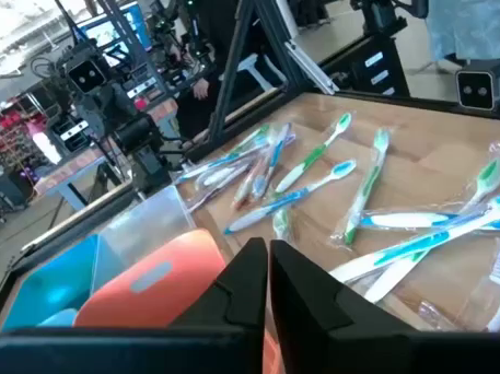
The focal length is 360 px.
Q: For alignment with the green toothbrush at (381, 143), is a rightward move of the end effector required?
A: Yes.
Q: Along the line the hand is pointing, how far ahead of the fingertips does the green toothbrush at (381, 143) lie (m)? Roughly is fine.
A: About 0.34 meters.
